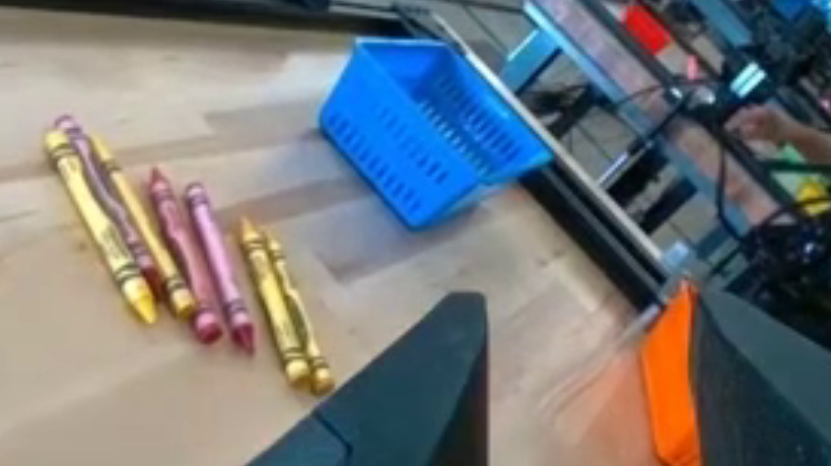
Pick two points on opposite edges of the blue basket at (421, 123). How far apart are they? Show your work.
Real size ≈ 10.7 cm
Opposite edges: (354, 50), (483, 192)
Size in the image = √((483 − 354)² + (192 − 50)²) = 192 px
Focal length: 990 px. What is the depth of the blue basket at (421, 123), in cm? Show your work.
Distance = focal length × real size / size in the image = 990 × 10.7 / 192 = 55.2 cm
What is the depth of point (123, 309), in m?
0.348
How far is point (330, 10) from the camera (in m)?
0.693
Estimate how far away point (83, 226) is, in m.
0.364
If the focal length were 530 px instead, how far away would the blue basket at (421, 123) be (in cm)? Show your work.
Distance = focal length × real size / size in the image = 530 × 10.7 / 192 = 29.5 cm
